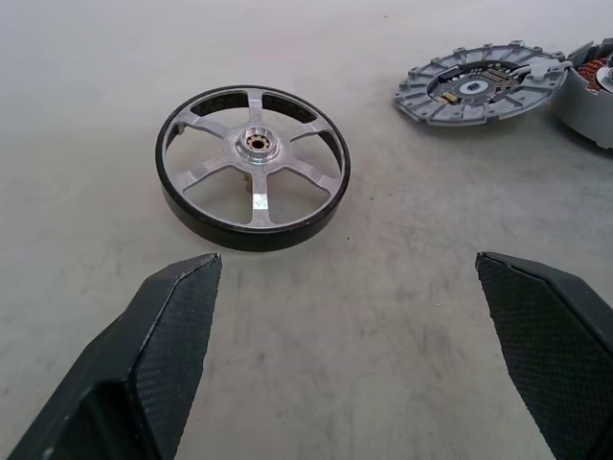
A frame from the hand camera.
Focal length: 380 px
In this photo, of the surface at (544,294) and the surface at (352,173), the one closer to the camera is the surface at (544,294).
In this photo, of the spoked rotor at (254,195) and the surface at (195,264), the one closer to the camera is the surface at (195,264).
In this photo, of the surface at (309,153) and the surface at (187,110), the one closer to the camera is the surface at (187,110).
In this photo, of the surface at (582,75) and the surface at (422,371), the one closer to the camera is the surface at (422,371).
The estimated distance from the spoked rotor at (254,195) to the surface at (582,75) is 8 in.
